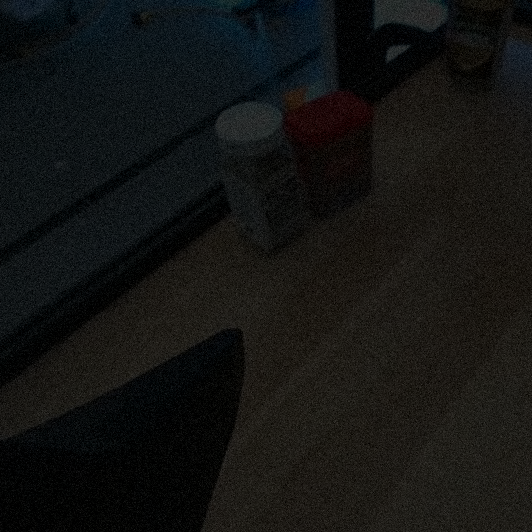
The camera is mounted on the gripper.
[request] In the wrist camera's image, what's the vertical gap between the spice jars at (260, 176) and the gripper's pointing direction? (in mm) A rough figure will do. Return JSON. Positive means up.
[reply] {"up_mm": 4}
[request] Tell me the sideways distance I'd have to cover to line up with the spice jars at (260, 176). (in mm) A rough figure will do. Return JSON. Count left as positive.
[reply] {"left_mm": 63}
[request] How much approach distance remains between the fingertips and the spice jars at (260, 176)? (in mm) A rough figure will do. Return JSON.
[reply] {"value_mm": 231}
